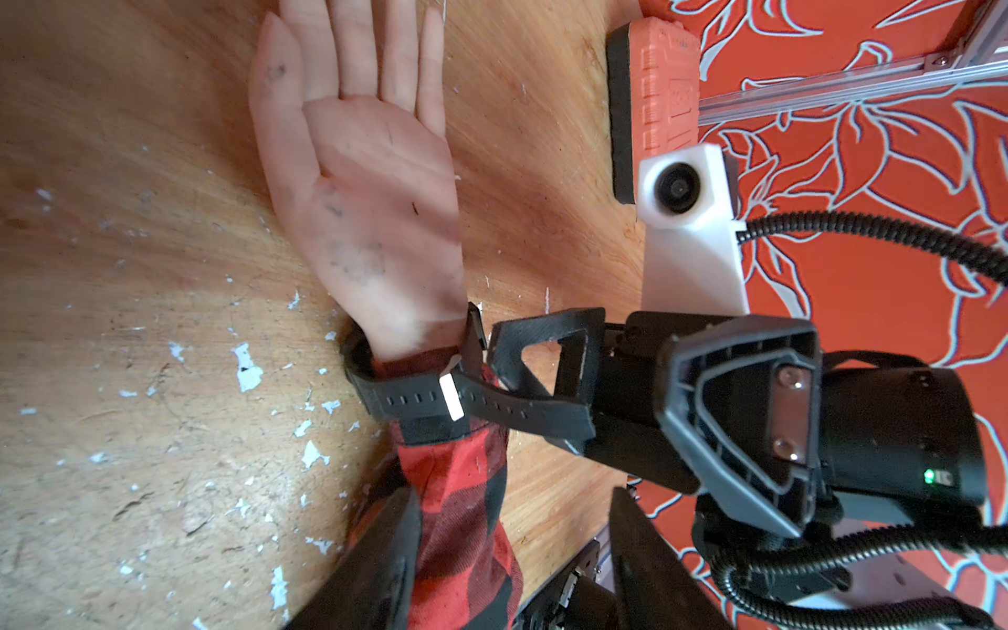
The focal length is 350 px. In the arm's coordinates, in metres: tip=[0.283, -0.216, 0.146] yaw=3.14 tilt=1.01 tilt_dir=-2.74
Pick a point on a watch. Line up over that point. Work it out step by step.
Watch: at (415, 398)
Going straight down, the gripper lands at: (287, 397)
Offset right in the picture: about 0.028 m
Offset up in the picture: about 0.004 m
Picture right, in the arm's axes = (cos(yaw), sin(yaw)) = (cos(3.14), sin(3.14)) = (-1.000, 0.002)
Picture up, in the arm's axes = (-sin(yaw), cos(yaw)) = (-0.002, -1.000)
Move = offset right * picture right + offset up * picture up = 0.028 * (-1.000, 0.002) + 0.004 * (-0.002, -1.000) = (-0.028, -0.004) m
Goal = tip + move = (0.283, -0.216) + (-0.028, -0.004) = (0.255, -0.220) m
Length of the move = sqrt((-0.028)^2 + (-0.004)^2) = 0.028 m
Lined up already (within 0.02 m)? 0.028 >= 0.02, so no
